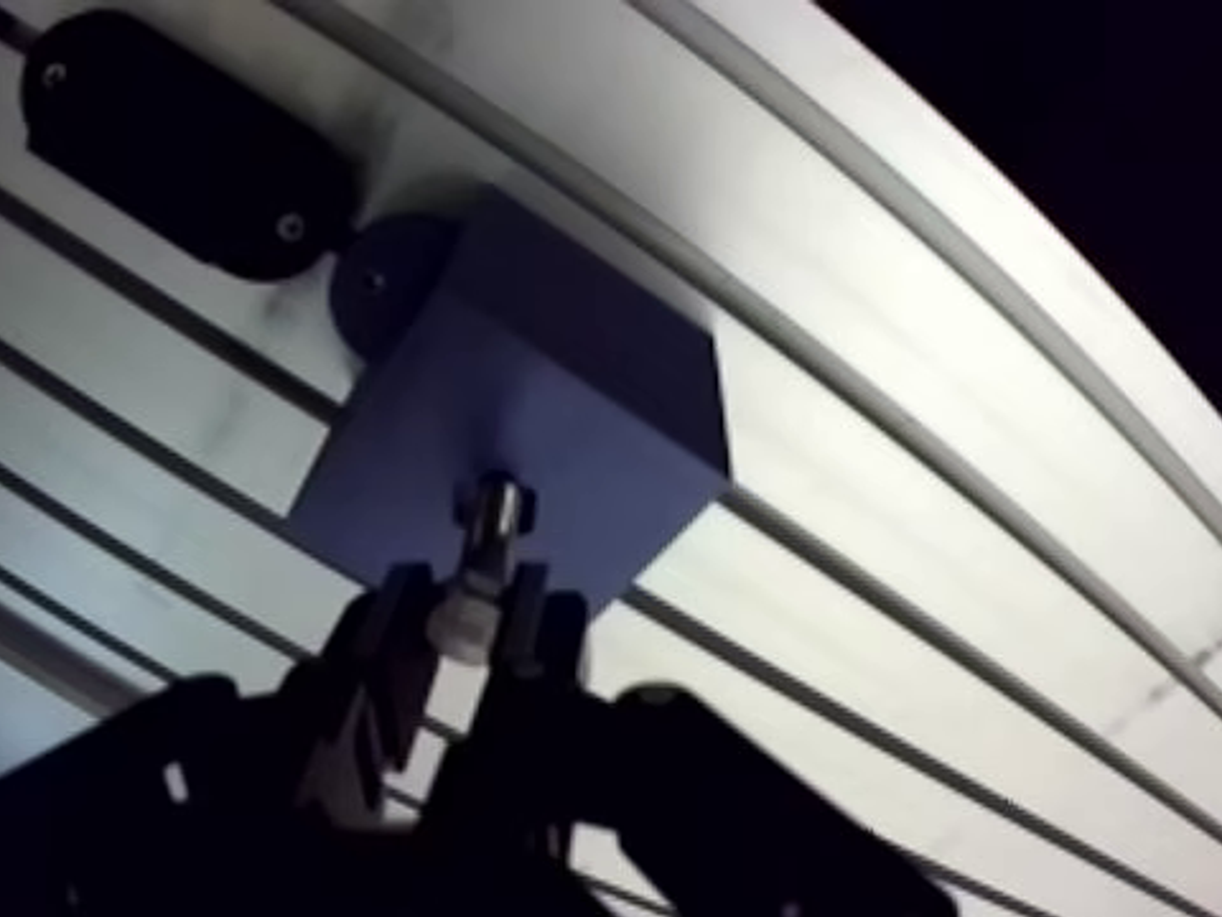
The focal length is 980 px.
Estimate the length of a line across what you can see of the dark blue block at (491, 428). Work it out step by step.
Actual size ~ 7.3 cm
Edge pixels: (387, 359), (665, 543)
Size in the image = sqrt((665 - 387)**2 + (543 - 359)**2) = 333 px
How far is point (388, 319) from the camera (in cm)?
24.9
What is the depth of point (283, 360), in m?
0.27
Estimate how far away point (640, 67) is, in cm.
22.2
